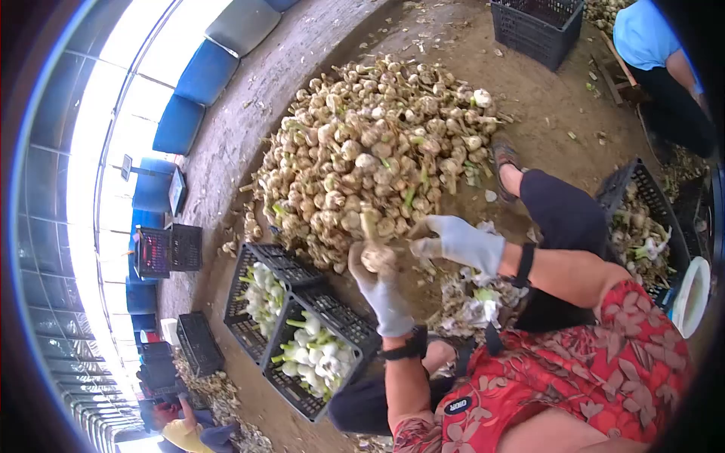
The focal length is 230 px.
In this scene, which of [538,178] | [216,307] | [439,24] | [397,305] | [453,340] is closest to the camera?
[397,305]

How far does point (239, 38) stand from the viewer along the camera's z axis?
4.165 ft

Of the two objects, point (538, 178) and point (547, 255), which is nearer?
point (547, 255)

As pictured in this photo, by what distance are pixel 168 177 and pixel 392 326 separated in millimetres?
2099

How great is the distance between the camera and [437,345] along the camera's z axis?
589 millimetres

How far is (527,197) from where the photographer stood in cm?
43.1

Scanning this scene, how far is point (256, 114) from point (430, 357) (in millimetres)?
1327

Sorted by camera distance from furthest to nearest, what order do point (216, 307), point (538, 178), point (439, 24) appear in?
1. point (216, 307)
2. point (439, 24)
3. point (538, 178)

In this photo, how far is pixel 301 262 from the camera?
898mm

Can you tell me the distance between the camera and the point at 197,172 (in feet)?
4.315

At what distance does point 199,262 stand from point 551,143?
176.1 cm

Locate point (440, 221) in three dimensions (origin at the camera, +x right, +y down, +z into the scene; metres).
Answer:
(0.098, -0.001, 0.323)

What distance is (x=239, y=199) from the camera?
1029mm

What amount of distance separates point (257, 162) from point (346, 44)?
723mm

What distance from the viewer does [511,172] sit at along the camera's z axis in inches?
21.48

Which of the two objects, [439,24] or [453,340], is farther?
[439,24]

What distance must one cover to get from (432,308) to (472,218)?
31.5cm

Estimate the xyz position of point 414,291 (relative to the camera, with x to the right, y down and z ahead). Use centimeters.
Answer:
(13.8, 22.2, 71.8)

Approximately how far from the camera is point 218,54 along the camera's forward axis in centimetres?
107.1

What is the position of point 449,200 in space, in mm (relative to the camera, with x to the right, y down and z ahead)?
(252, -71, 722)

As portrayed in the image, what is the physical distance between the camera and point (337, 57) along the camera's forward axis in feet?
2.967

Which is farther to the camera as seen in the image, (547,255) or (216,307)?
(216,307)

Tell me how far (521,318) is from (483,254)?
0.840 feet
